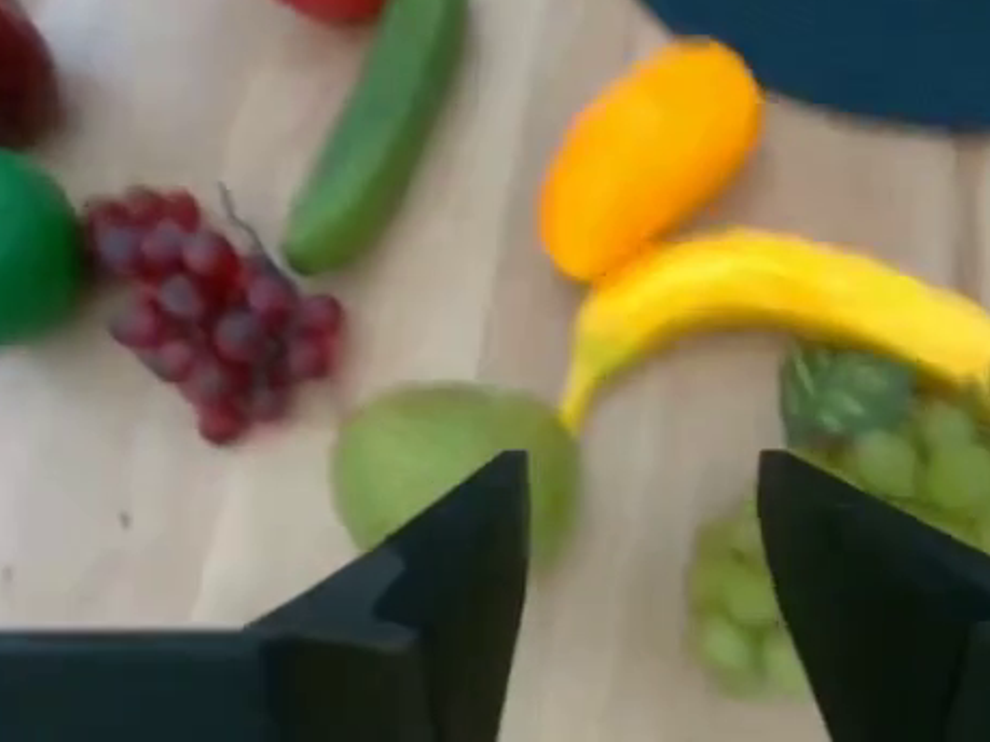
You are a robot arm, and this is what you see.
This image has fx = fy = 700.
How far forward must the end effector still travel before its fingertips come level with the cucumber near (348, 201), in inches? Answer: Around 7.4 in
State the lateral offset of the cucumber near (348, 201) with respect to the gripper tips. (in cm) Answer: Left: 10.2 cm
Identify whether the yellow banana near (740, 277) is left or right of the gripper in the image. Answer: Right
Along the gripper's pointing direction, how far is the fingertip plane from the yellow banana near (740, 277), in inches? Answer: Around 6.0 in
